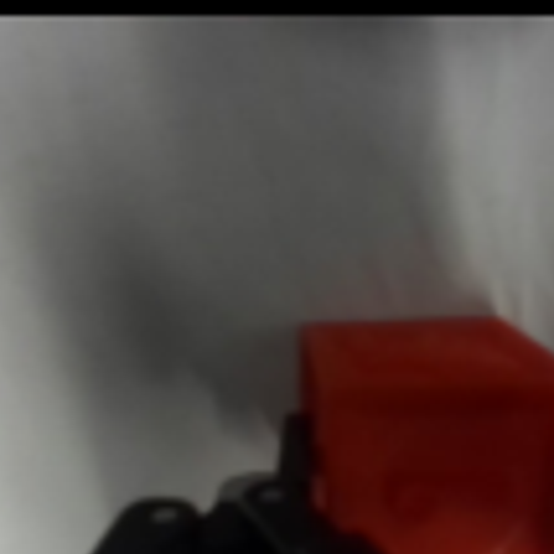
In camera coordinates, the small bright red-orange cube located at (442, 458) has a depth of 5.1 inches.
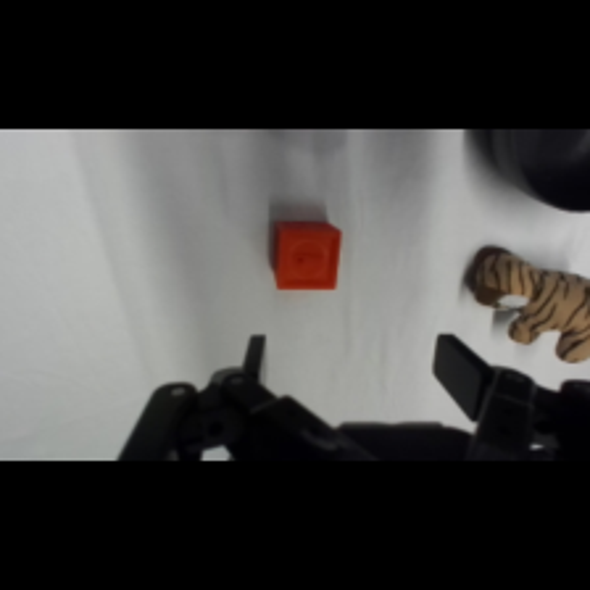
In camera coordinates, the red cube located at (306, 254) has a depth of 11.1 inches.
